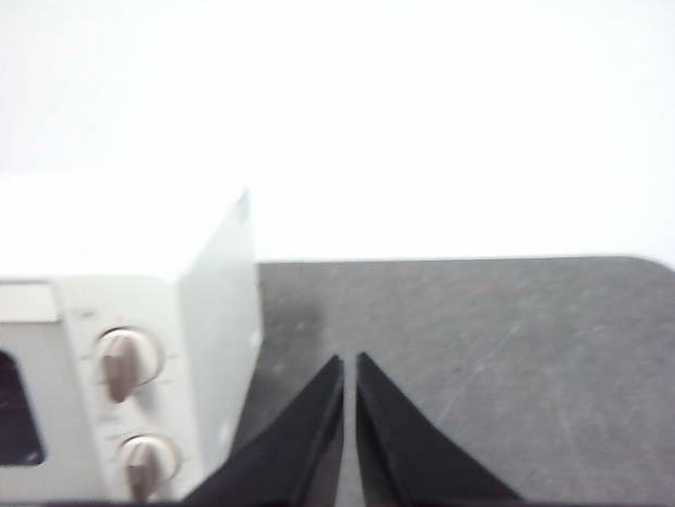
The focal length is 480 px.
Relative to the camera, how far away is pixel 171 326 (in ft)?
0.870

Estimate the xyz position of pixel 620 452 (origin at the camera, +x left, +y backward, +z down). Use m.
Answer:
(-0.234, -0.399, 0.165)

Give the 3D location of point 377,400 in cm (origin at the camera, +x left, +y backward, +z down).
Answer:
(-0.8, -9.3, 2.8)

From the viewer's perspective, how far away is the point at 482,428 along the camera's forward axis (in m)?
0.426

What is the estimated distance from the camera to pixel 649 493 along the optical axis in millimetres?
361

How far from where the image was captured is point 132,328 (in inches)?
10.47

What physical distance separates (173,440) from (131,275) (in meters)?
0.110

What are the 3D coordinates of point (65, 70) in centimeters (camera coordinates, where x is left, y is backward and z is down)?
(36.0, -65.2, -24.2)

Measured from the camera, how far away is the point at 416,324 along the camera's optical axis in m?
0.585

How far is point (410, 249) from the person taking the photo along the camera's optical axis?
75.6 centimetres

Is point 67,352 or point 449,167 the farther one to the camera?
point 449,167

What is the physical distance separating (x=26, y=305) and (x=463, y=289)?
1.735 ft

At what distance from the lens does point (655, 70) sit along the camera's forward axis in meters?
0.647

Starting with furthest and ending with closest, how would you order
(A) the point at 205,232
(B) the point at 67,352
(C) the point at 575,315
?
(C) the point at 575,315 > (A) the point at 205,232 > (B) the point at 67,352

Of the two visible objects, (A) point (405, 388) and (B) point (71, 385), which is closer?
(B) point (71, 385)

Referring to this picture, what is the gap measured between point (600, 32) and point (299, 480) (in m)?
0.732

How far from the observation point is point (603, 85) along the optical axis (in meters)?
0.656

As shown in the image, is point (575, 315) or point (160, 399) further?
point (575, 315)

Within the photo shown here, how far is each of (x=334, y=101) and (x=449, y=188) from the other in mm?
208

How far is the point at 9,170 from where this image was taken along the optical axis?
70.7 centimetres

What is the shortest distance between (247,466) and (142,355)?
0.219 meters

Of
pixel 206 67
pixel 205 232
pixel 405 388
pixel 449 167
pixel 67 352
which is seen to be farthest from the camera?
pixel 449 167

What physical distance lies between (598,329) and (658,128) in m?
0.321
